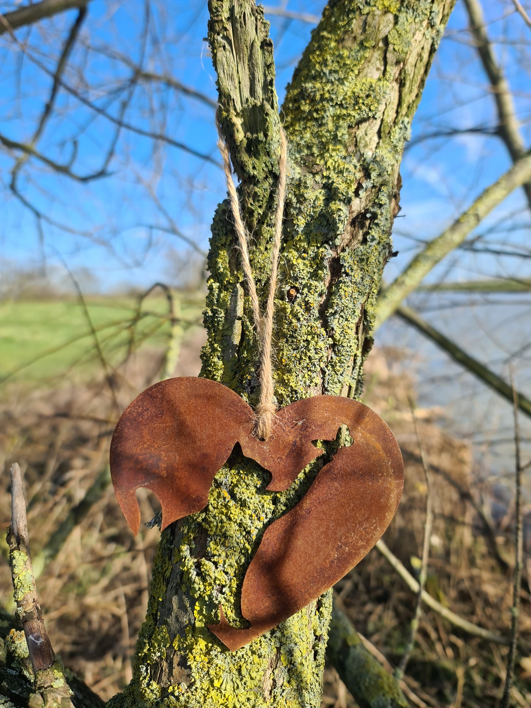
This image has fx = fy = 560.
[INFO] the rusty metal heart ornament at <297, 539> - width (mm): 95
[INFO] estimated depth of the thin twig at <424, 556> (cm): 34
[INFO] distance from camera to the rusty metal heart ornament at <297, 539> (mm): 184
